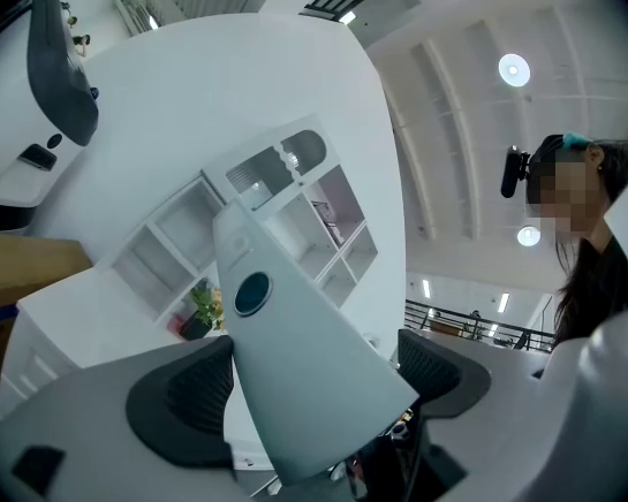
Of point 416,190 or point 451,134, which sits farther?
point 416,190

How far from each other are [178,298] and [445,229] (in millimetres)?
6550

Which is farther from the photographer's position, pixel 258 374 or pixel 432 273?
pixel 432 273

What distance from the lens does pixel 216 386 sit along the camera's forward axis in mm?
71

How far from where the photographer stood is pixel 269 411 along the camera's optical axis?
67 mm

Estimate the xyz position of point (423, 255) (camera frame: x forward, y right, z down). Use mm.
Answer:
(5606, 3900, 138)

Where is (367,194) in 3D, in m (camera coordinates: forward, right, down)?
(1.549, 0.495, -0.536)

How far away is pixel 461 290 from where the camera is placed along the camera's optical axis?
4715 millimetres

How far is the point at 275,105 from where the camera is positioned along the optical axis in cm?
94.3

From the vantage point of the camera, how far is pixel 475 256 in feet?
14.18

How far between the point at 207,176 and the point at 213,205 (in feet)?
0.50

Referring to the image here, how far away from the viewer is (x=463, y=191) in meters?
3.87

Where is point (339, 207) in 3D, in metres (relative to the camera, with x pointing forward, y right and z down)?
(1.207, 0.180, -0.308)

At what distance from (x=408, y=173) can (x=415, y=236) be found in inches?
88.31

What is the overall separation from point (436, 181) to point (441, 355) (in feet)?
19.03

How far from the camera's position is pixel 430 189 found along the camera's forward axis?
4.48 m

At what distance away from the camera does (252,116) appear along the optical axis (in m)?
0.86

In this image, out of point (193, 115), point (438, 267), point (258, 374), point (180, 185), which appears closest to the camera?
point (258, 374)

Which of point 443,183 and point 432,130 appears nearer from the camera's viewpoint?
point 432,130

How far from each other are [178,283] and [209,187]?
49.0 centimetres

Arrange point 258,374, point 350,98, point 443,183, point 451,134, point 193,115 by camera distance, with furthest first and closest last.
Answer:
point 443,183 > point 451,134 > point 350,98 > point 193,115 > point 258,374

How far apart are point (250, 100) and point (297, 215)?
795mm

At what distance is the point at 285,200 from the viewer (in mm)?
754
